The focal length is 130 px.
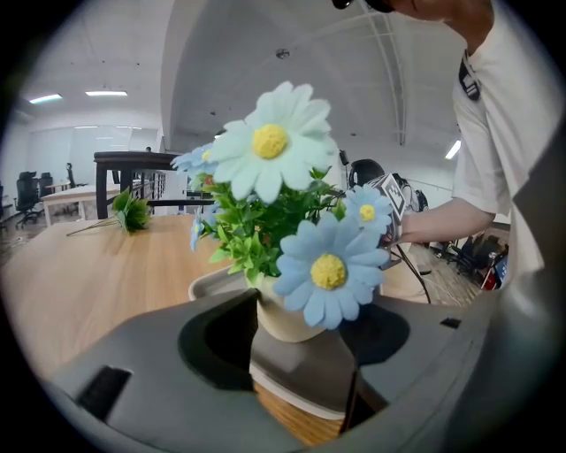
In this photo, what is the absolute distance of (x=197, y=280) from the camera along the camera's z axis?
0.481 feet

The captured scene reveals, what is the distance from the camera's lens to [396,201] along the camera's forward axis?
182 millimetres
